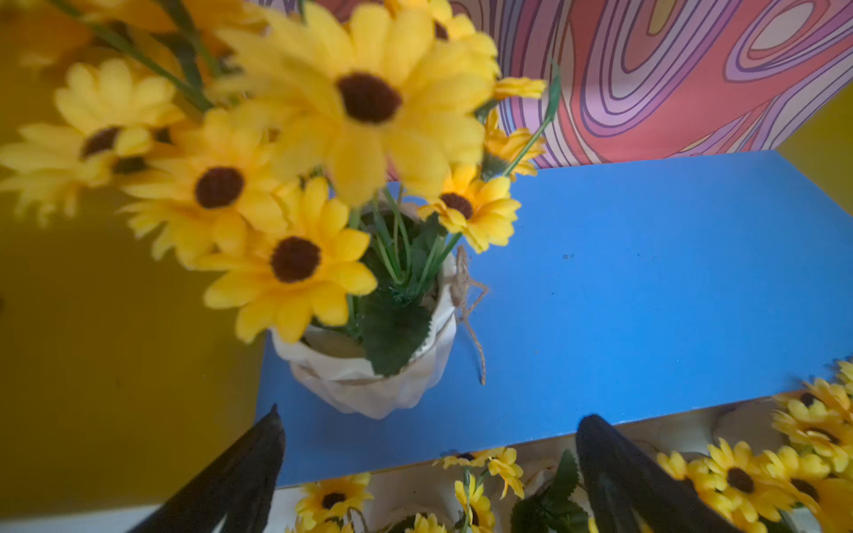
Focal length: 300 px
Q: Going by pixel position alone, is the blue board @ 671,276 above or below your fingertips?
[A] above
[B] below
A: [A] above
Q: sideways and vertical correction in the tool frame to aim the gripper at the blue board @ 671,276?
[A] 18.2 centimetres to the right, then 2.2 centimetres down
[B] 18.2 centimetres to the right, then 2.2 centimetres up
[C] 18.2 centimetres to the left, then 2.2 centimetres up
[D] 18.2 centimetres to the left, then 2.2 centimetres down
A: [A] 18.2 centimetres to the right, then 2.2 centimetres down
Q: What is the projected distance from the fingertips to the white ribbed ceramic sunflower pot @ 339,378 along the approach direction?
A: 1.7 centimetres
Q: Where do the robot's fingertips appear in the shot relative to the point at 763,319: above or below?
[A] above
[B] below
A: [B] below
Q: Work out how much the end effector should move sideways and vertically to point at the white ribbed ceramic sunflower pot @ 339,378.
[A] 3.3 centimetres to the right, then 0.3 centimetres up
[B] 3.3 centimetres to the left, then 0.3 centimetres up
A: [B] 3.3 centimetres to the left, then 0.3 centimetres up
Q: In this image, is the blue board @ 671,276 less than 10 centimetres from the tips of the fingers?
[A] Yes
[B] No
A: [B] No
